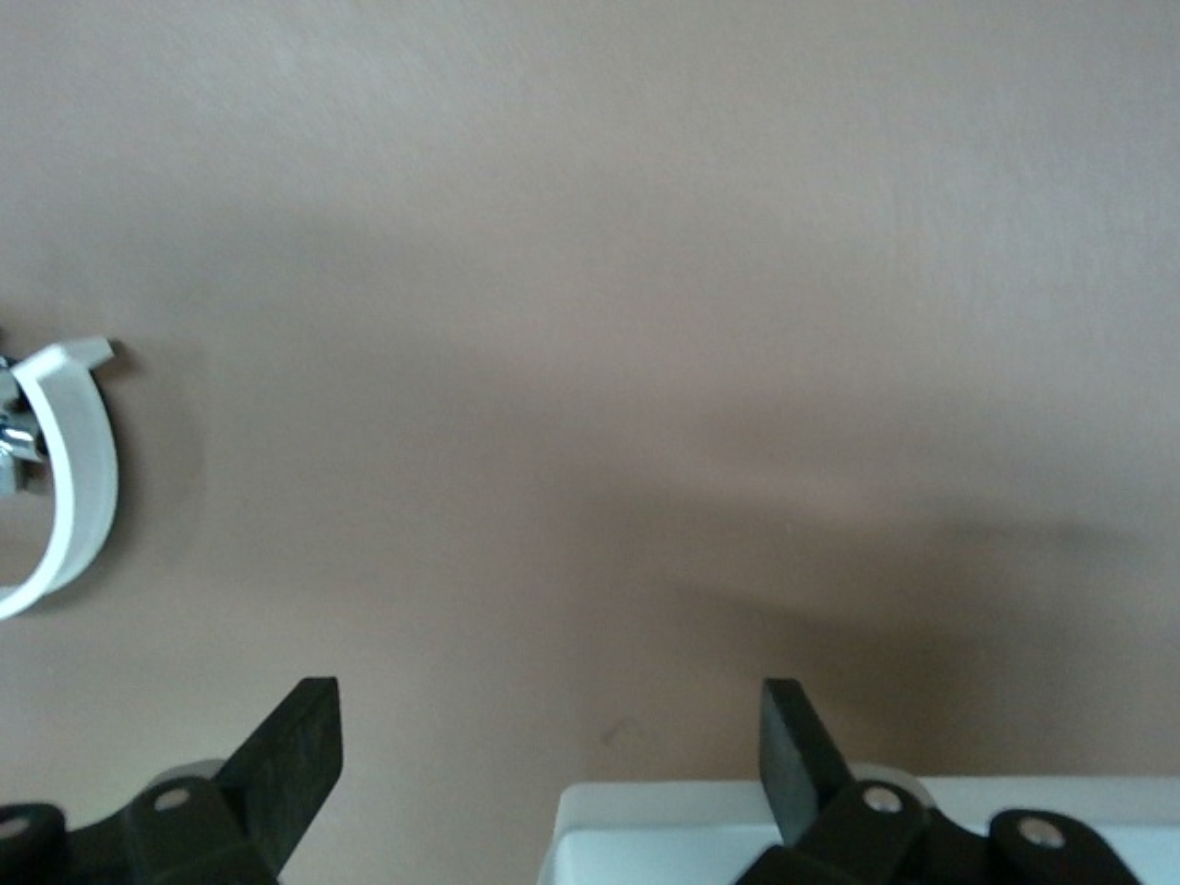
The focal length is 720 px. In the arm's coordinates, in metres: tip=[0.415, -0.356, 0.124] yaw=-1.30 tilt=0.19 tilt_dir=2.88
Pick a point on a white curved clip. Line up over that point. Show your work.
White curved clip: at (56, 378)
Going straight down, the gripper lands at: (602, 521)
Error right in the picture ≈ -0.212 m
Error up in the picture ≈ 0.062 m
Picture right, in the arm's axes = (cos(yaw), sin(yaw)) = (cos(-1.30), sin(-1.30)) = (0.267, -0.964)
Picture up, in the arm's axes = (-sin(yaw), cos(yaw)) = (0.964, 0.267)
Move = error right · picture right + error up · picture up = -0.212 · (0.267, -0.964) + 0.062 · (0.964, 0.267) = (0.003, 0.221) m
Goal = tip + move = (0.415, -0.356) + (0.003, 0.221) = (0.418, -0.135) m
Distance to move = √(0.003² + 0.221²) = 0.221 m
Already lined up (within 0.02 m)? 0.221 ≥ 0.02, so no
